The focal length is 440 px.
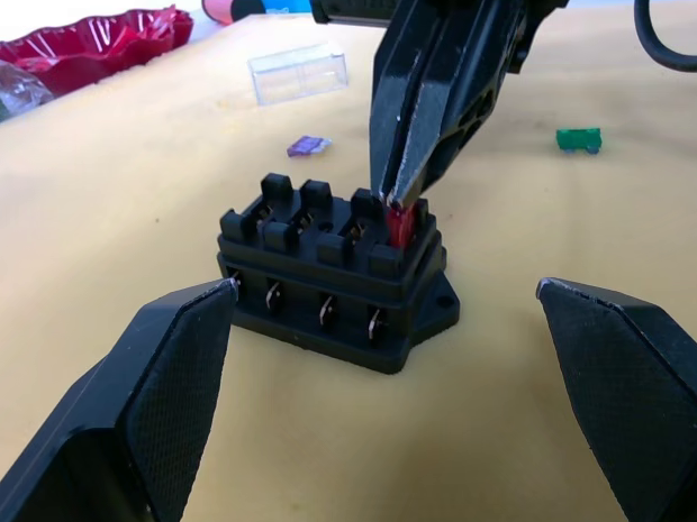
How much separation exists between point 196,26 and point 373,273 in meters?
0.691

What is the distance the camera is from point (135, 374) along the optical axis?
0.202ft

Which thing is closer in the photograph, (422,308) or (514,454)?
(514,454)

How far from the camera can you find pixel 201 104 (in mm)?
329

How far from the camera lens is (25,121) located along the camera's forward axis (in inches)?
14.60

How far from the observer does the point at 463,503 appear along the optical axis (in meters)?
0.095

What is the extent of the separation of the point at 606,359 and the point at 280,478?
7.5cm

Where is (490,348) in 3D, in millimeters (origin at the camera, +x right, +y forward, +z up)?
(40, 126, -25)

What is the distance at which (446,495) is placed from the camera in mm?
97

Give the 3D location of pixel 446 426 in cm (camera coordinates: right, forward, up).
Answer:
(2.4, 11.0, -4.1)

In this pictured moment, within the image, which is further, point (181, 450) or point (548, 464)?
point (548, 464)

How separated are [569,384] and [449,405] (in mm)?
34

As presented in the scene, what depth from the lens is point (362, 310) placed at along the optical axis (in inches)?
4.93

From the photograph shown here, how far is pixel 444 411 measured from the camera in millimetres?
113

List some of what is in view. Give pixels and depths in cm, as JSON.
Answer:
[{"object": "fuse box", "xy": [336, 271], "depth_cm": 12.3}]

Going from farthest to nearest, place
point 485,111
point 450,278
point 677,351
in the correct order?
point 450,278 > point 485,111 > point 677,351

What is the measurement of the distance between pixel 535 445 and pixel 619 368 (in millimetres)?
37

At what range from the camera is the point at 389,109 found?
0.112 m
